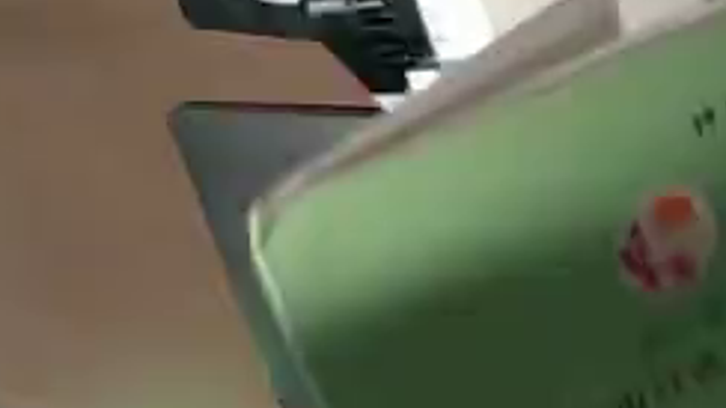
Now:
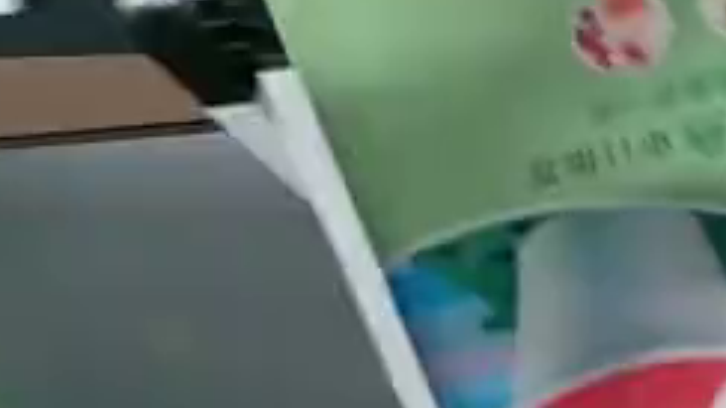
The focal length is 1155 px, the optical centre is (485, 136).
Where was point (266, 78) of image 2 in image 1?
[411, 75]
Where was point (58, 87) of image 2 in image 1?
[327, 69]
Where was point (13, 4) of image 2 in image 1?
out of view
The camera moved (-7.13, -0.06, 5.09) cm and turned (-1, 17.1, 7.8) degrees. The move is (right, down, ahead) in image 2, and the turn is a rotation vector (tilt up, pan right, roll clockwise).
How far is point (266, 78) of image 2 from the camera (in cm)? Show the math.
Same point in image 1: (411, 75)
Lens distortion: small
With the camera's turn undone = (411, 75) rotated by (1, -17.1, -7.8) degrees = (38, 86)
Disparity in x = 38 − 266 = -228 px
Pixels from centre = 38 − 485 = -447 px
Depth = (focal length × move right − pixels from centre × move ahead) / disparity = (1155 × (-7.13) − (-447) × 5.09) / (-228) = (-8235.15 − (-2275.23)) / (-228) = -5959.92 / (-228) = 26.1 cm
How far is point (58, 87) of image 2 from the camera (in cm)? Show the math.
Same point in image 1: (327, 69)
Lens distortion: small
With the camera's turn undone = (327, 69) rotated by (1, -17.1, -7.8) degrees = (-60, 91)
Disparity in x = -60 − 58 = -118 px
Pixels from centre = -60 − 485 = -545 px
Depth = (focal length × move right − pixels from centre × move ahead) / disparity = (1155 × (-7.13) − (-545) × 5.09) / (-118) = (-8235.15 − (-2774.05)) / (-118) = -5461.1 / (-118) = 46.3 cm
